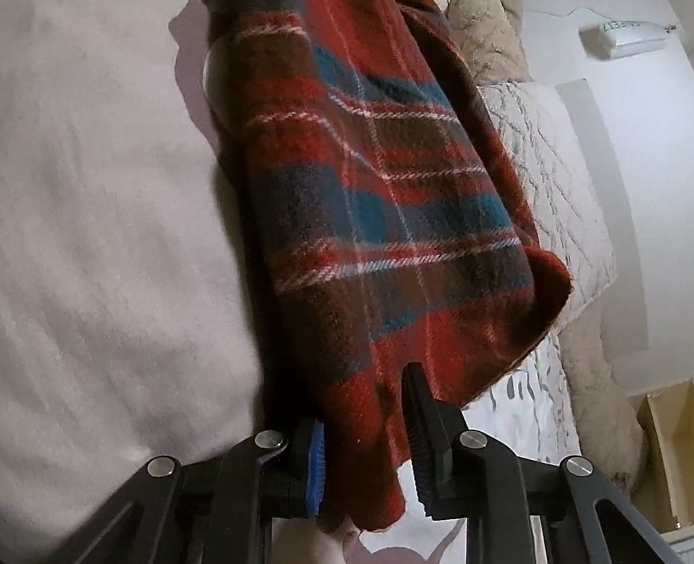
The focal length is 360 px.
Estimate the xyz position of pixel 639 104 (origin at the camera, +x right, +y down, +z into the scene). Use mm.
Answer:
(1118, -691, 885)

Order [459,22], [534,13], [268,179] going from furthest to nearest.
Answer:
[534,13] → [459,22] → [268,179]

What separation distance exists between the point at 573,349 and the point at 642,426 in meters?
0.79

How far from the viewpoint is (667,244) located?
41.45 inches

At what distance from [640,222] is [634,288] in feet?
1.03

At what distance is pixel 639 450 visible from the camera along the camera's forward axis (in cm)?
99.2

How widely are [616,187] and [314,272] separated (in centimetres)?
152.6

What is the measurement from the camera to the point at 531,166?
767 millimetres

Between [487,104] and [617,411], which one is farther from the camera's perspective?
[617,411]

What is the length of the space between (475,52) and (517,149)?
0.30 m

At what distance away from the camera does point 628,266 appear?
3.917 feet

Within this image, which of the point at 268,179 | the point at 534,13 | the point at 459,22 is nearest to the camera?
the point at 268,179

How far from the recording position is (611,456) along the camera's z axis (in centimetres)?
95.6

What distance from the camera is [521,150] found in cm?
75.4

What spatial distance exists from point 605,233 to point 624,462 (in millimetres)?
932

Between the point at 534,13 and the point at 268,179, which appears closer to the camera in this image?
the point at 268,179

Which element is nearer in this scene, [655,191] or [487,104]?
[487,104]

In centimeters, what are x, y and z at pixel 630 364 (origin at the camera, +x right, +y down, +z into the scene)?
(145.4, 43.4, 135.8)

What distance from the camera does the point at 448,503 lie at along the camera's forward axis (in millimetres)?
60

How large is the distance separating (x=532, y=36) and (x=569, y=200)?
74.9 centimetres

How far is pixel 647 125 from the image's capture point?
904 mm

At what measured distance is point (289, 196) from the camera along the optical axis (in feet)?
0.30

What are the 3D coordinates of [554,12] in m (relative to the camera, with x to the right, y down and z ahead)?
(0.777, -1.035, 0.884)
